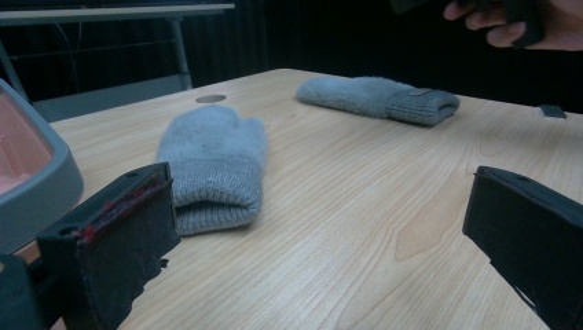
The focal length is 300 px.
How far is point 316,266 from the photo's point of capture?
0.566 feet

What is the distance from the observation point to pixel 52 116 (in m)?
1.411

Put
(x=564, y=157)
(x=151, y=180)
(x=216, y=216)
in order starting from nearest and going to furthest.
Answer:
(x=151, y=180) → (x=216, y=216) → (x=564, y=157)

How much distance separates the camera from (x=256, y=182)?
8.09 inches

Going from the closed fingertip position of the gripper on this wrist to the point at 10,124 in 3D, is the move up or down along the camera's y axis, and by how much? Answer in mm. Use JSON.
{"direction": "up", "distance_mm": 41}

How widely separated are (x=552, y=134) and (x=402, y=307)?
1.000 feet

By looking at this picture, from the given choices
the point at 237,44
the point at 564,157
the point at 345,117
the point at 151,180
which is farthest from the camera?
the point at 237,44

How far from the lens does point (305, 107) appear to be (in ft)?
1.414

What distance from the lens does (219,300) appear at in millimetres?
155

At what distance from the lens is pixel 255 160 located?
233 millimetres

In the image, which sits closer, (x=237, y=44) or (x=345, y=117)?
(x=345, y=117)

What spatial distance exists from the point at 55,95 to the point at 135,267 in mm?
1805

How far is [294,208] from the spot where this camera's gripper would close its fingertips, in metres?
0.111

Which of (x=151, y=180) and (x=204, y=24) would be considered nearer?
(x=151, y=180)

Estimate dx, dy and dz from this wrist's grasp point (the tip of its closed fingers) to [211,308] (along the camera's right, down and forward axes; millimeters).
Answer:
(-50, 65, 37)

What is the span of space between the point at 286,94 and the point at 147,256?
1.474 feet

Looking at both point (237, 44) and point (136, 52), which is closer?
point (136, 52)

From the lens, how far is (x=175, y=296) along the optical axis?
158mm

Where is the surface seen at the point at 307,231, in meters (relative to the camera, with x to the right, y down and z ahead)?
(0.010, 0.044, 0.199)

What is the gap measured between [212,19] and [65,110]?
2.967 ft

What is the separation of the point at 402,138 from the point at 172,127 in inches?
9.36

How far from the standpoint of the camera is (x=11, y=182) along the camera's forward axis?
0.266 meters

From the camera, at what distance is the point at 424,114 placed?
340 millimetres

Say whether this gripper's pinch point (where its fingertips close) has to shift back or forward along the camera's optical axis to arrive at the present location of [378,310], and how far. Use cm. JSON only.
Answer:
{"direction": "forward", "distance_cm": 3.3}

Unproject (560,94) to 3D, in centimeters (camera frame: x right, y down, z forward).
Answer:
(37.3, -9.9, 41.2)

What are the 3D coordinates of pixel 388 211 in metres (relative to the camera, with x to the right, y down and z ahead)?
(0.070, 0.033, 0.215)
